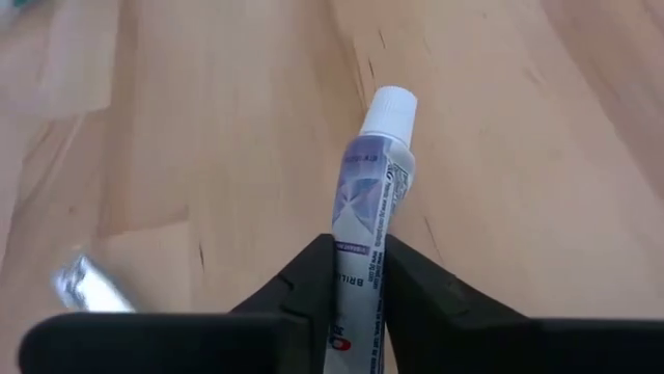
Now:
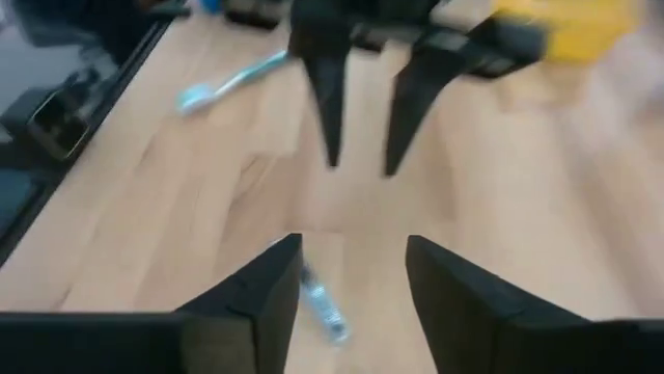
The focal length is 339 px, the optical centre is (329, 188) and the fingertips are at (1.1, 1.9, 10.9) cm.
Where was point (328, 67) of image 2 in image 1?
out of view
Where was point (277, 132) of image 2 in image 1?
[81, 83]
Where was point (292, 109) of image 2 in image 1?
[100, 43]
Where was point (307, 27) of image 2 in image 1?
out of view
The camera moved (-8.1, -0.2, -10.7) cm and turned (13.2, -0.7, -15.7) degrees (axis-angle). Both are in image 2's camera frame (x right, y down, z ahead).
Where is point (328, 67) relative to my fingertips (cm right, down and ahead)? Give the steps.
Match in image 1: out of view, so can't triangulate
Depth by eye ~ 17.8 cm
Right of the camera = (x - centre x) * depth / focal length = (328 - 329) * 17.8 / 339 = -0.1 cm
Down from the camera = (y - centre y) * depth / focal length = (67 - 188) * 17.8 / 339 = -6.4 cm
Offset = (right, down, depth) - fingertips = (-0.1, -6.4, 17.8) - (1.1, 1.9, 10.9) = (-1.2, -8.3, 6.9) cm
Between the fingers? no
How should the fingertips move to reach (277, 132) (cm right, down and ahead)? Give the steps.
Match in image 1: (81, 83)
Lens distortion: small
Without the rotation = (81, 83) rotated by (-13.2, 0.7, 15.7) degrees = (127, 107)
Shift in x = 127 - 277 = -150 px
Pixels from centre = 127 - 329 = -202 px
Depth = (focal length * move right - pixels from centre * move ahead) / shift = (339 * (-8.1) - (-202) * (-10.7)) / (-150) = (-2745.9 - 2161.4) / (-150) = -4907.3 / (-150) = 32.7 cm
Right of the camera = (x - centre x) * depth / focal length = (277 - 329) * 32.7 / 339 = -5.0 cm
Down from the camera = (y - centre y) * depth / focal length = (132 - 188) * 32.7 / 339 = -5.4 cm
Offset = (right, down, depth) - fingertips = (-5.0, -5.4, 32.7) - (1.1, 1.9, 10.9) = (-6.1, -7.3, 21.8) cm
Between the fingers? no
